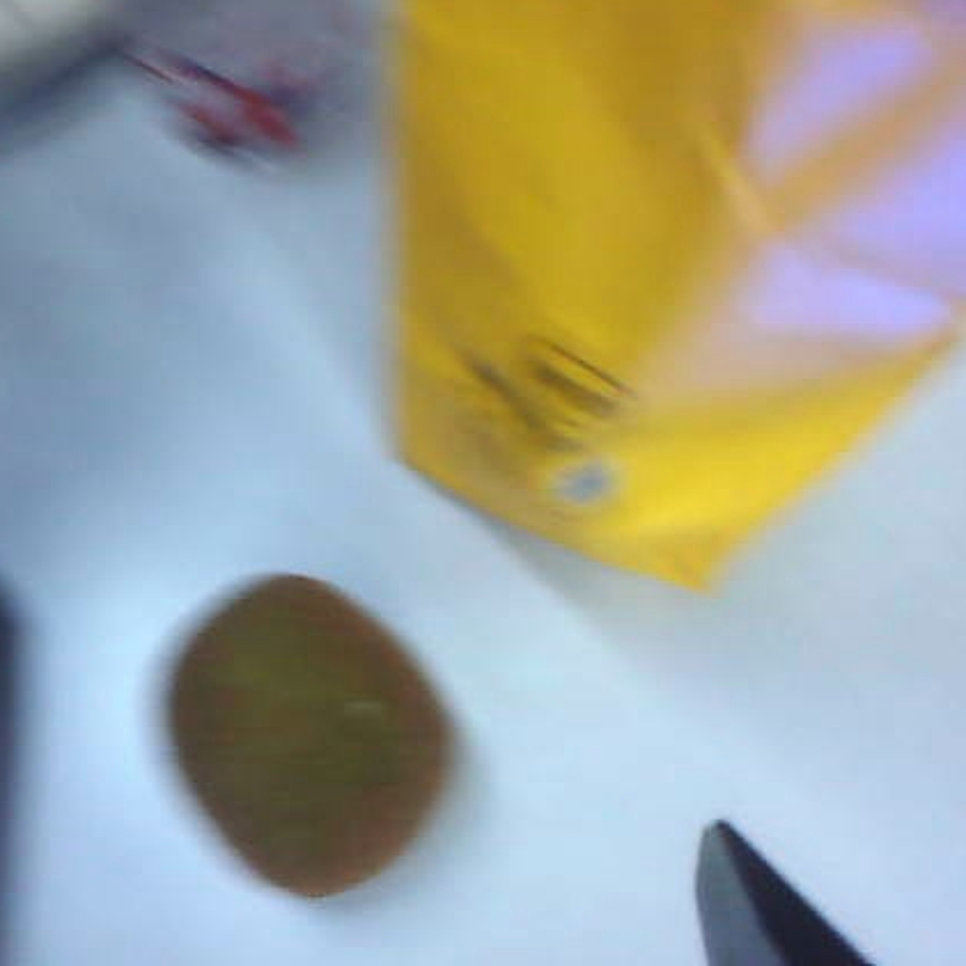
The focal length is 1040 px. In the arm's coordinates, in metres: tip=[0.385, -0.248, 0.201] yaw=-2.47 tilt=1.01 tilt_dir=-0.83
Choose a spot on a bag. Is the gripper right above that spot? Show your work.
Bag: pixel (611, 209)
Going straight down, the gripper lands at: (439, 931)
Offset right in the picture ≈ 0.034 m
Offset up in the picture ≈ 0.079 m
Picture right, in the arm's axes = (cos(yaw), sin(yaw)) = (cos(-2.47), sin(-2.47)) = (-0.783, -0.622)
Picture up, in the arm's axes = (-sin(yaw), cos(yaw)) = (0.622, -0.783)
Move = offset right * picture right + offset up * picture up = 0.034 * (-0.783, -0.622) + 0.079 * (0.622, -0.783) = (0.023, -0.083) m
New position = tip + move = (0.385, -0.248) + (0.023, -0.083) = (0.408, -0.331) m
Distance to move = sqrt(0.023^2 + (-0.083)^2) = 0.086 m
Lined up (within 0.02 m)? 0.086 >= 0.02, so no
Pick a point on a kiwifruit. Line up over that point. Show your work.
Kiwifruit: pixel (308, 733)
Going straight down, the gripper lands at: (439, 931)
Offset right in the picture ≈ -0.024 m
Offset up in the picture ≈ 0.034 m
Picture right, in the arm's axes = (cos(yaw), sin(yaw)) = (cos(-2.47), sin(-2.47)) = (-0.783, -0.622)
Picture up, in the arm's axes = (-sin(yaw), cos(yaw)) = (0.622, -0.783)
Move = offset right * picture right + offset up * picture up = -0.024 * (-0.783, -0.622) + 0.034 * (0.622, -0.783) = (0.040, -0.012) m
New position = tip + move = (0.385, -0.248) + (0.040, -0.012) = (0.425, -0.260) m
Distance to move = sqrt(0.040^2 + (-0.012)^2) = 0.042 m
Lined up already (within 0.02 m)? 0.042 >= 0.02, so no
